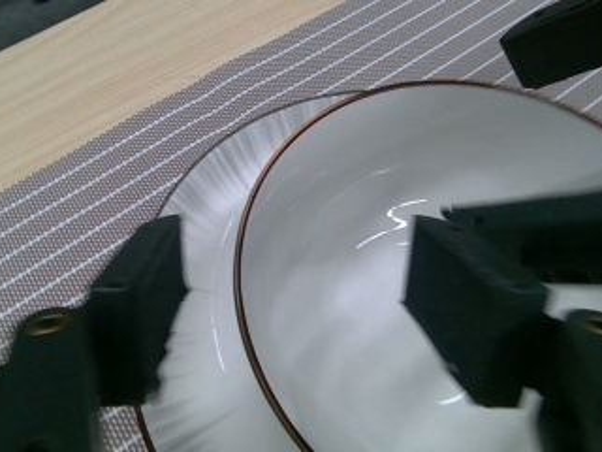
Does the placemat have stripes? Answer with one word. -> Yes
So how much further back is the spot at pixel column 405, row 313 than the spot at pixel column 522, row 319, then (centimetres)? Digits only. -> 9.7
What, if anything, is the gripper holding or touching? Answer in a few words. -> Unclear; its jaws are over the bowl.
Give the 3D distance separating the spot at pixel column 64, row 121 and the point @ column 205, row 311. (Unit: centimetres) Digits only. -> 14.2
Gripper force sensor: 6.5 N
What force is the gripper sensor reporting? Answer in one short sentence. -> The gripper force sensor reads 6.5 N.
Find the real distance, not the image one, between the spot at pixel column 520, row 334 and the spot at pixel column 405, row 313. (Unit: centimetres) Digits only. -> 9.8
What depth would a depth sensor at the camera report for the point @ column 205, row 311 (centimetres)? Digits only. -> 15.8
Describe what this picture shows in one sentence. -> A white bowl with a brown rim sits on a white ribbed plate on a striped placemat, with black gripper parts in the foreground.
